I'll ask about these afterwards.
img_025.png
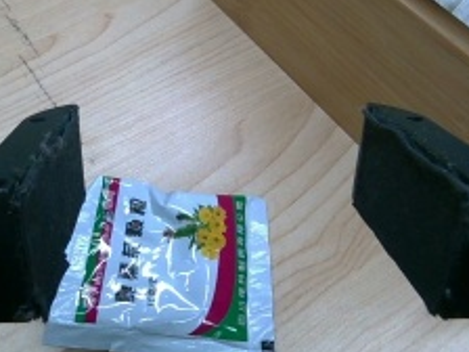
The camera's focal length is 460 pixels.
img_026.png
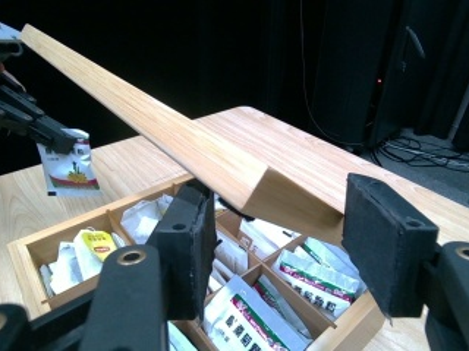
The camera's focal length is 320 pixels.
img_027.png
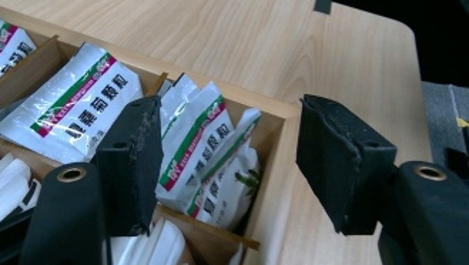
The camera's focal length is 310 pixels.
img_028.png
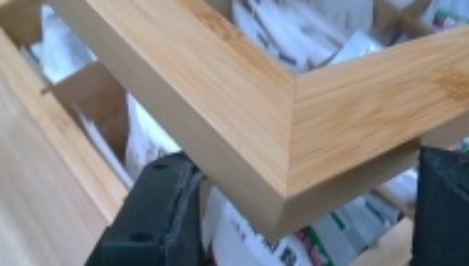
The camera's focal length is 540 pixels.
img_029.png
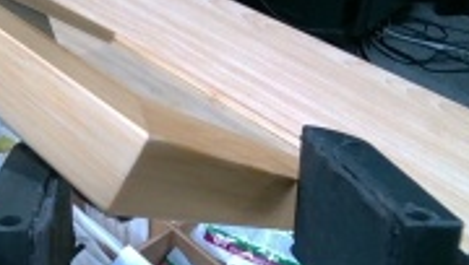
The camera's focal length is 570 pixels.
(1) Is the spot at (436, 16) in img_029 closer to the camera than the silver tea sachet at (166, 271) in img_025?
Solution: no
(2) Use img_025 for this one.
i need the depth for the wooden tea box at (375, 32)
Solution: 18.7 cm
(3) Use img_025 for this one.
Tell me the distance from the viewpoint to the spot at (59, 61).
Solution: 22.1 cm
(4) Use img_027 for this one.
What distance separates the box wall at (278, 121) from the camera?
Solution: 16.0 cm
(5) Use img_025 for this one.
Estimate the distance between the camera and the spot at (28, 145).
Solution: 8.4 cm
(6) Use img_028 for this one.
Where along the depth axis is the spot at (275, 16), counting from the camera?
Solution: 24.0 cm
